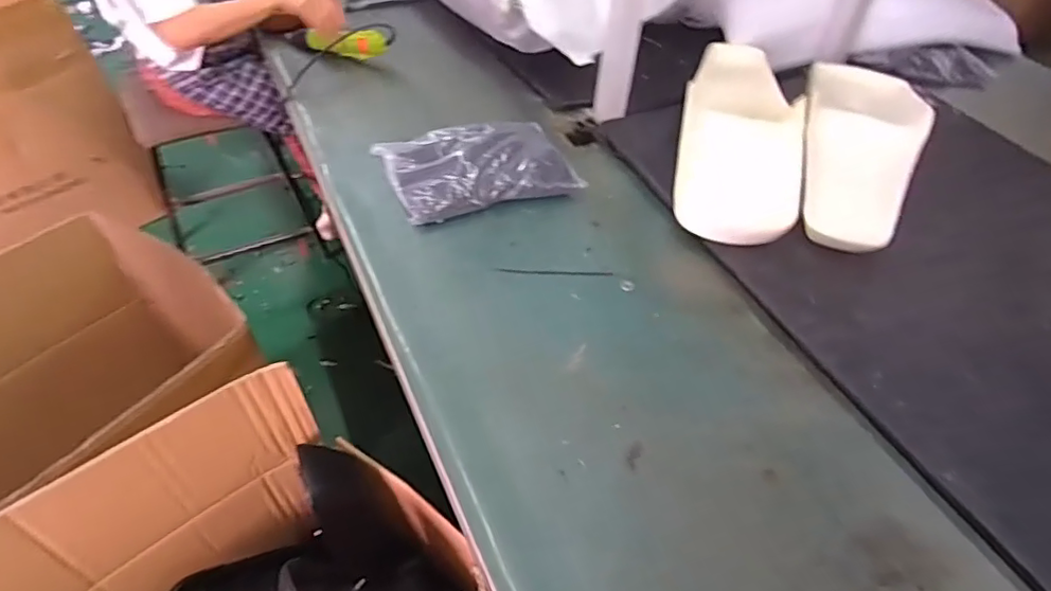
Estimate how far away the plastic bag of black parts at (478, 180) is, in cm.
96.1
